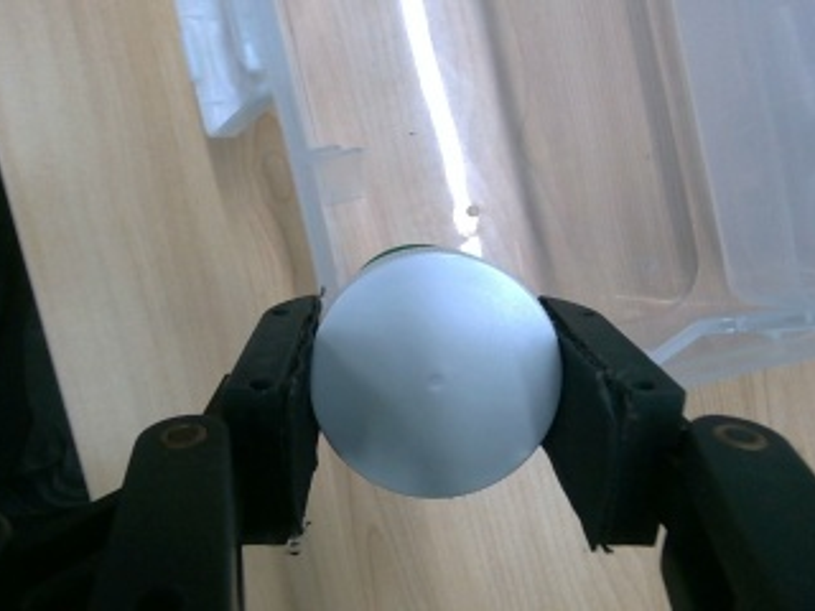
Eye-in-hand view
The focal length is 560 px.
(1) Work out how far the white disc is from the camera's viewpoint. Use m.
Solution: About 0.084 m.
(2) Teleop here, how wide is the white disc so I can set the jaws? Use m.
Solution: I'd say 0.038 m.
